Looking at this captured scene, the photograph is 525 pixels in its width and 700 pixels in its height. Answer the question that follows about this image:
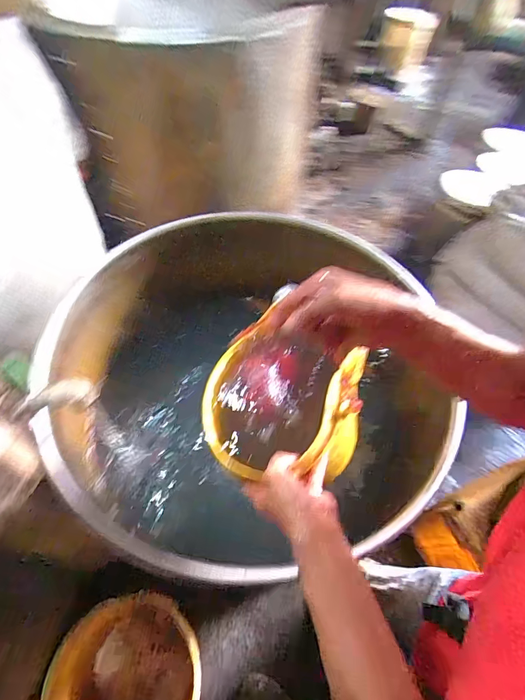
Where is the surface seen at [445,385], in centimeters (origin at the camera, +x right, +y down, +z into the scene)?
(37.4, 7.3, 76.4)

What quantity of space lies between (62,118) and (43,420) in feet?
2.938

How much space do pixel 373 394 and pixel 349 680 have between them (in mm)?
535

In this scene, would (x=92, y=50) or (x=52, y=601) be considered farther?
(x=92, y=50)

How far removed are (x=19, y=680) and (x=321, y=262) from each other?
3.739ft

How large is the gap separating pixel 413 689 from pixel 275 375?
1.139 ft

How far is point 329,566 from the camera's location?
352mm

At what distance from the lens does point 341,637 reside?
320 mm

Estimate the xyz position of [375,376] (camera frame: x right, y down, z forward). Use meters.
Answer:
(0.231, 0.055, 0.766)

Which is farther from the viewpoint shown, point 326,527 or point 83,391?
point 83,391

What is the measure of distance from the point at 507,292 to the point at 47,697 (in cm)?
180.3

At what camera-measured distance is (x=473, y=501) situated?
2.907 ft

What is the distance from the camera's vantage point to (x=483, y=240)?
4.747 feet

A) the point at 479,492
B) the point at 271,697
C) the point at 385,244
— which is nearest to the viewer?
the point at 479,492

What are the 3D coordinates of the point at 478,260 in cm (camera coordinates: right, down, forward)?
(84.0, -34.8, 145.6)

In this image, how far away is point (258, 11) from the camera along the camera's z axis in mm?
1455

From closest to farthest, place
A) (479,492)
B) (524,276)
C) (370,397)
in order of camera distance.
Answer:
(370,397), (479,492), (524,276)

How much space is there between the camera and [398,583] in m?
0.722

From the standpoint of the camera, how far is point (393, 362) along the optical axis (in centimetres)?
74.8

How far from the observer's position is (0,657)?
0.758 m

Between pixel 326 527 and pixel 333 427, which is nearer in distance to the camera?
pixel 326 527

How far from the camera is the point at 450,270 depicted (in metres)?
1.534

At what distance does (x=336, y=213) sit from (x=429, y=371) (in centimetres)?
196.0
